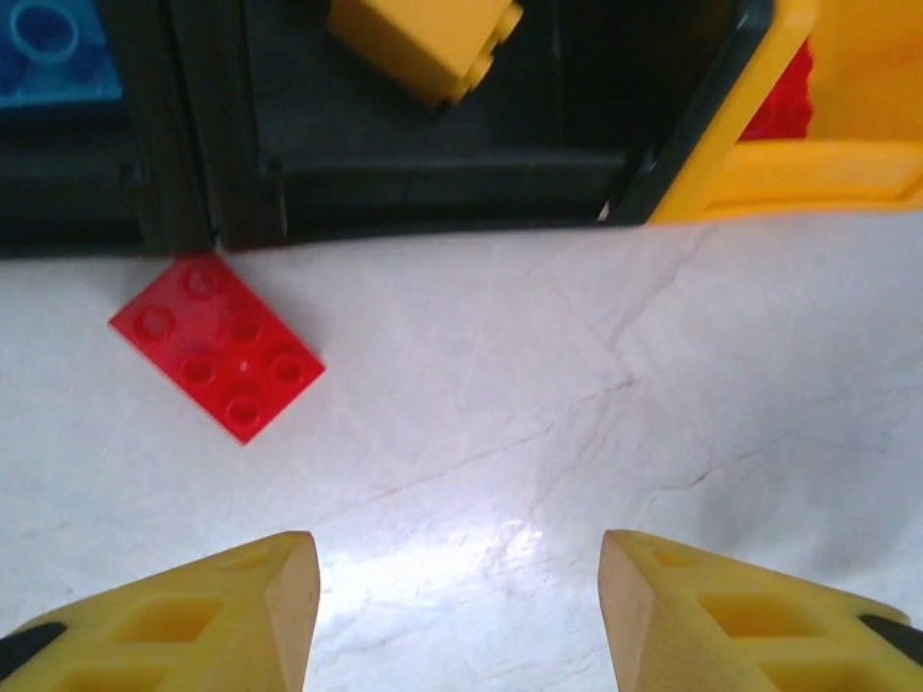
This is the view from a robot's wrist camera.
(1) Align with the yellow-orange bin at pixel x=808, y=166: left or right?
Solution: right
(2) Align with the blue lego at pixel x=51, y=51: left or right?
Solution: left
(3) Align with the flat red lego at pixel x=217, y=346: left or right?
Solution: left
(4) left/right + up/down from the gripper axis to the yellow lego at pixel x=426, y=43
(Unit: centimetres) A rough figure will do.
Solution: left 1 cm, up 8 cm
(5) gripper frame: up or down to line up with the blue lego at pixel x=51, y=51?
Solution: up
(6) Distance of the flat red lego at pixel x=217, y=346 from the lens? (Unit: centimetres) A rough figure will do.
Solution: 15 cm
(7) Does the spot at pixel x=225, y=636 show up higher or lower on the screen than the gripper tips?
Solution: lower
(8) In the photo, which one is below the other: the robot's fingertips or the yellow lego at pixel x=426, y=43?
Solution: the robot's fingertips
